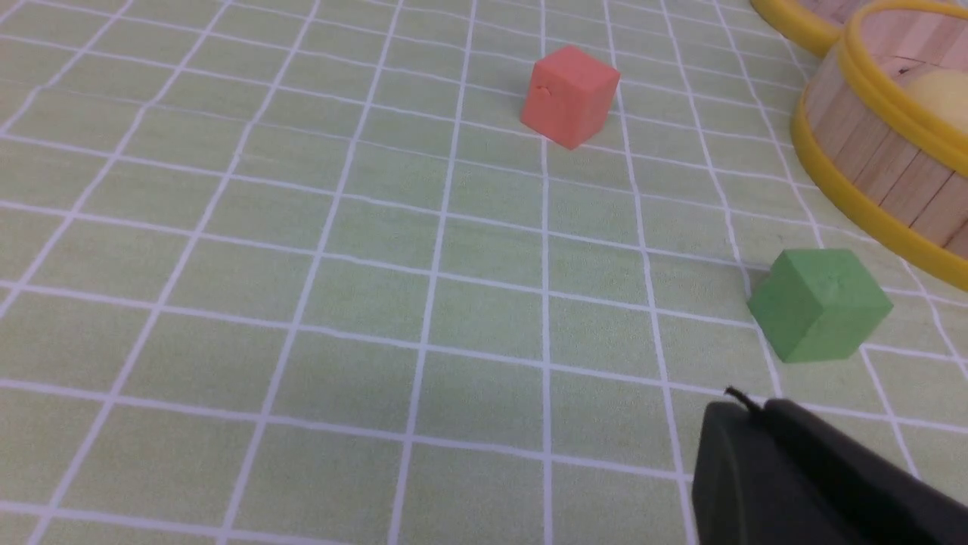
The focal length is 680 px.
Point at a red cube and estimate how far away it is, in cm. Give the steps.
Location: (572, 85)
Edge pixels: (546, 136), (590, 56)
Apparent size = √((590 - 546)² + (136 - 56)²) = 91 px
Real size ≈ 4.8 cm
Distance = focal length × real size / apparent size = 680 × 4.8 / 91 = 35.9 cm
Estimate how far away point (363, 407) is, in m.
0.230
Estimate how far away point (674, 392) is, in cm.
26.5
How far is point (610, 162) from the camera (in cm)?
36.6
